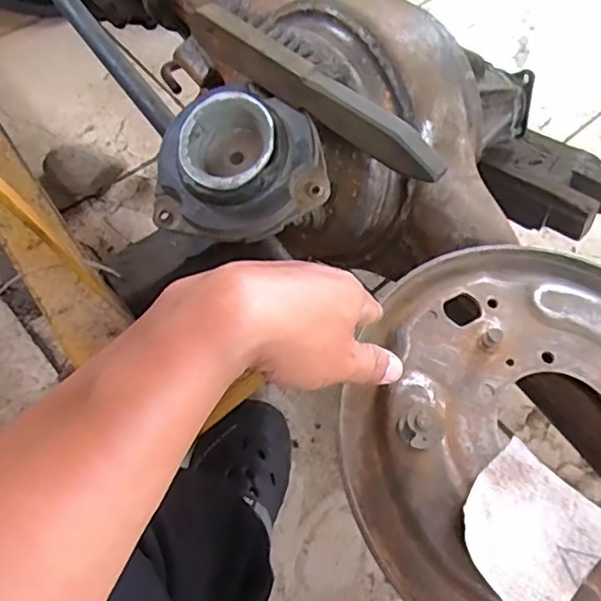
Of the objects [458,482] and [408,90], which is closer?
[458,482]

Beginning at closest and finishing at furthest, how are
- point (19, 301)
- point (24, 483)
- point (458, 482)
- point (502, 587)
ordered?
point (24, 483)
point (502, 587)
point (458, 482)
point (19, 301)

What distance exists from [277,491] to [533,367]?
0.379m

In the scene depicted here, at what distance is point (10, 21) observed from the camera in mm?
945

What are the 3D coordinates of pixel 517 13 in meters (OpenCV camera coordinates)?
(0.401, -0.530, 1.084)

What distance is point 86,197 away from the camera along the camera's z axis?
0.856 metres

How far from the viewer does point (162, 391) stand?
239mm

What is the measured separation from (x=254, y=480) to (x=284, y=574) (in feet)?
0.401

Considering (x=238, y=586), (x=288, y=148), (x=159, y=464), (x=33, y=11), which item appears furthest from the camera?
(x=33, y=11)

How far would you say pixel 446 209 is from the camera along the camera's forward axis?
48.3 centimetres

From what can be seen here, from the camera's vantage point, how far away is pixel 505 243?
48.3 centimetres

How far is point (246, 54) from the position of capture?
0.445m

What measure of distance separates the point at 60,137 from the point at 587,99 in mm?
868

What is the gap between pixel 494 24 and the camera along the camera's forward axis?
42.21 inches

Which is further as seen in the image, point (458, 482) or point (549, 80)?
point (549, 80)

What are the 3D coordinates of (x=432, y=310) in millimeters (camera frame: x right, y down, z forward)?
(98, 7, 436)

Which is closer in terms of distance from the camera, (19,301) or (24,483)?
(24,483)

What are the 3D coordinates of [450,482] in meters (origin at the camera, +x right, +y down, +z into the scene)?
(0.096, 0.116, 0.377)

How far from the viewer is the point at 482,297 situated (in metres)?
0.447

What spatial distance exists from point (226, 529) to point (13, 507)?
13.89 inches

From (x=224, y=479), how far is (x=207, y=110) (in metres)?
0.352

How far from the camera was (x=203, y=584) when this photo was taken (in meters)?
0.474

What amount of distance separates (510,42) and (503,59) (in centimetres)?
4.3
